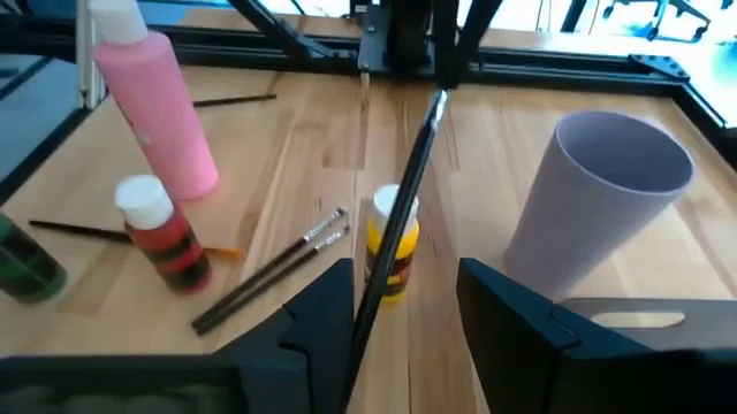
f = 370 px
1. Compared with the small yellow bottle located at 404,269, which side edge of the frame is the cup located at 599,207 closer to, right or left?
right
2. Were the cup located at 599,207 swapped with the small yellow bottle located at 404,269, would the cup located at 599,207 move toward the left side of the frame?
yes
